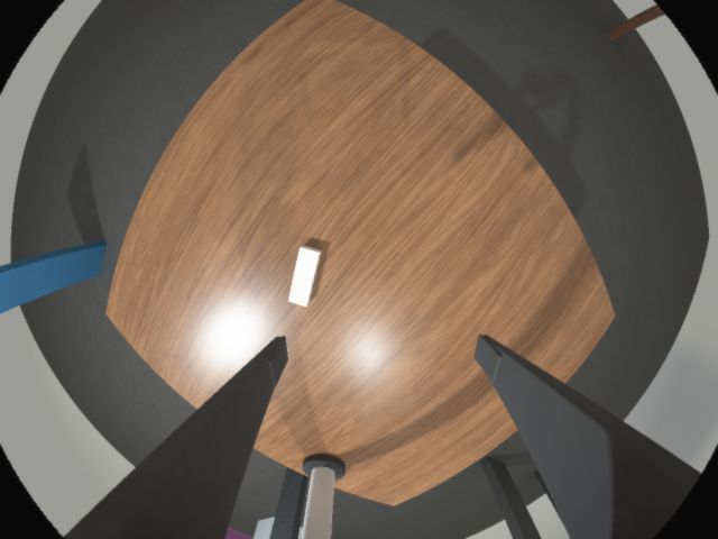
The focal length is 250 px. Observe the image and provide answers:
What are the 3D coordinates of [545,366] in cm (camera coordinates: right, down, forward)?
(36.0, 18.7, 35.8)

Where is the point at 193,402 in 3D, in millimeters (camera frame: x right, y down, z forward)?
(-335, 269, 373)

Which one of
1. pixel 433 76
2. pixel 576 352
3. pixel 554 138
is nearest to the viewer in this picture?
pixel 433 76

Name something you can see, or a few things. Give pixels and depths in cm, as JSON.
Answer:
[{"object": "block", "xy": [304, 275], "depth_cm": 29.9}]

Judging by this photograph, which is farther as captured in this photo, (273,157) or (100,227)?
(100,227)

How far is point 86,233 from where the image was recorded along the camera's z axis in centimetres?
100.5

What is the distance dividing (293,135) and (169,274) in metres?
0.28

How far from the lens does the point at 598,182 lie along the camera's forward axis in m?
0.96

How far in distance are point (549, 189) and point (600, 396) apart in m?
2.70

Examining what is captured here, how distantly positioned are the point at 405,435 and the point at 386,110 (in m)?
0.52

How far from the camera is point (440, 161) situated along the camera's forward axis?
28.5 centimetres

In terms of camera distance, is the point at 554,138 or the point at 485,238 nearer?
the point at 485,238

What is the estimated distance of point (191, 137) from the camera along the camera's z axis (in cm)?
27.1

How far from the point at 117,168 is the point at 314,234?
1.69m

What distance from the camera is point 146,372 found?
48.46 inches

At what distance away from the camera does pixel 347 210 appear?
29.9 centimetres

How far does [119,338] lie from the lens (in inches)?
46.36

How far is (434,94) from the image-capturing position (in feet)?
0.87
